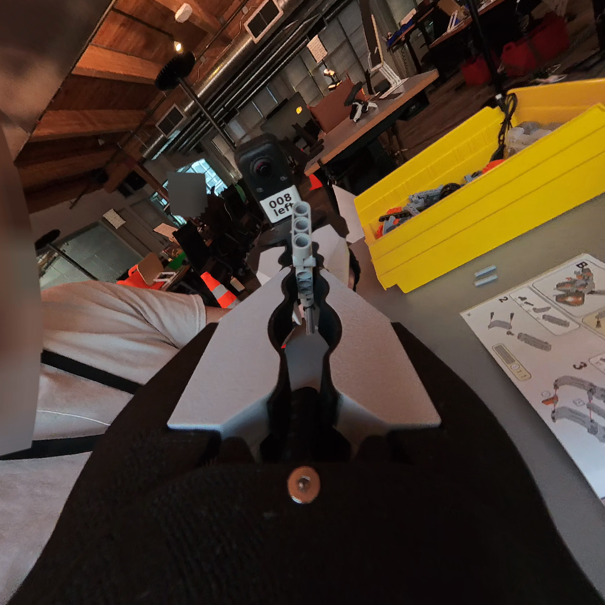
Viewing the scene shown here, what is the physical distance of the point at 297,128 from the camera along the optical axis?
9.668 ft

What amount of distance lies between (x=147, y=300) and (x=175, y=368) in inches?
15.36

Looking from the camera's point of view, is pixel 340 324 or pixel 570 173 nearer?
pixel 340 324

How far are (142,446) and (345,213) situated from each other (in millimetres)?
1662

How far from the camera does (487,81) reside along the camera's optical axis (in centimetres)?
322.2

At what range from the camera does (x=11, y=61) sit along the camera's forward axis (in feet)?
7.140

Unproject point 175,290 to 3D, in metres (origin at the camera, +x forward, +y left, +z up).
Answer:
(2.934, 1.333, 0.138)

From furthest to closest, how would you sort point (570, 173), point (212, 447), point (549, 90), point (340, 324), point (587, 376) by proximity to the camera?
point (549, 90) → point (570, 173) → point (587, 376) → point (340, 324) → point (212, 447)

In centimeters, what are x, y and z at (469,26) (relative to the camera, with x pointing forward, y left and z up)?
(293.0, -187.5, 310.5)

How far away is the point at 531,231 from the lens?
0.322 metres

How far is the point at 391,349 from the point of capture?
3.31 inches

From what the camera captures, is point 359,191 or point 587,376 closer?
point 587,376

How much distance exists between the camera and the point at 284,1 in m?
4.664

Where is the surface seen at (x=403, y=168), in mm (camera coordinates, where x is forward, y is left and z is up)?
(468, -176, 235)

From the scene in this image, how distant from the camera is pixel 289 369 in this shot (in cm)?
44.1

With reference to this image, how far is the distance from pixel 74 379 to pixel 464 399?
390mm

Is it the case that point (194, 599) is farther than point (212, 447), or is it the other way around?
point (212, 447)

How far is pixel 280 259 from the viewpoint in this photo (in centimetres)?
22.5

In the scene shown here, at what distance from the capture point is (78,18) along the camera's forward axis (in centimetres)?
200.1

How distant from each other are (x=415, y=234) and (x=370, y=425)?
0.310m

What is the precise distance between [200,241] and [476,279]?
2.710 meters

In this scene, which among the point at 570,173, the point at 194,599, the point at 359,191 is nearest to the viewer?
the point at 194,599

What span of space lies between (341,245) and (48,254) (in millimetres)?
6360
